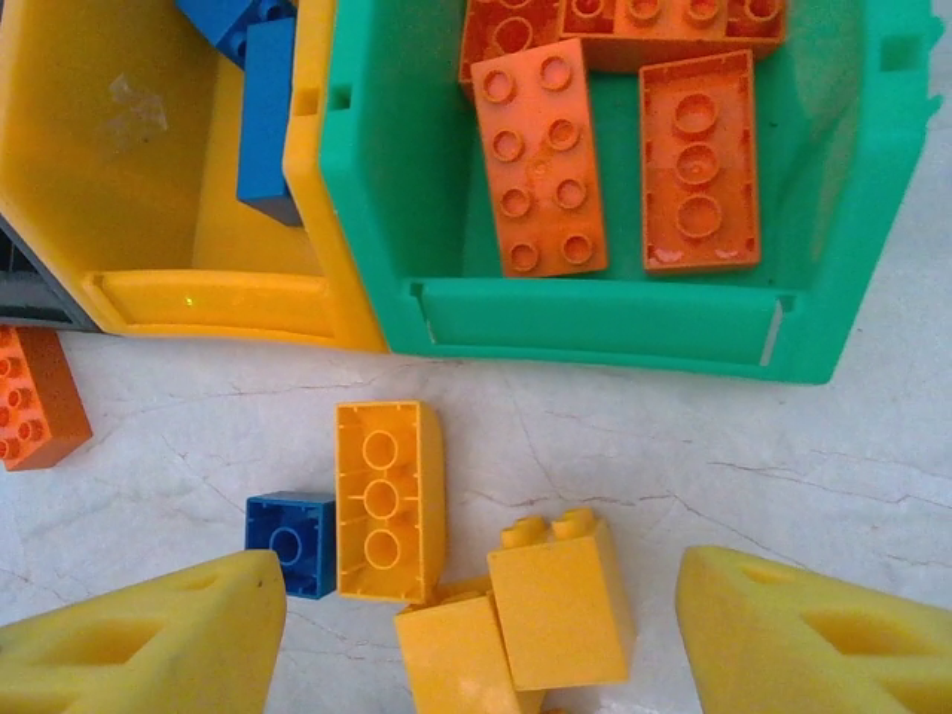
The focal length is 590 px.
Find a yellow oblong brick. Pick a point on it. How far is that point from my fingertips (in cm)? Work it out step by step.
Where the fingertips would meet: at (478, 579), depth ≈ 9.3 cm
Yellow oblong brick: at (390, 499), depth ≈ 19.3 cm
Forward = object depth − fingertip depth = 19.3 − 9.3 = 10.0 cm
Right of the fingertips ≈ -2.7 cm
Down from the fingertips ≈ 1.1 cm
Total distance = √(forward² + right² + down²) = √(10.0² + (-2.7)² + 1.1²) = 10.4 cm
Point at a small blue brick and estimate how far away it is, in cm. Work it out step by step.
Pixel: (290, 543)
Edges: (290, 493), (290, 595)
Apparent size = 595 − 493 = 102 px
True size ≈ 3.4 cm
Distance from the camera = focal length × true size / apparent size = 590 × 3.4 / 102 = 19.7 cm
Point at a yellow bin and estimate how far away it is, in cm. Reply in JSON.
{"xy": [208, 296], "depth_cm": 19.2}
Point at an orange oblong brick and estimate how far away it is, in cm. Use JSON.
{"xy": [33, 393], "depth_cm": 25.3}
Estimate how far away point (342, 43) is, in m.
0.139
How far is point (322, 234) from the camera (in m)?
0.154
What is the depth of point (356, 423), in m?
0.198
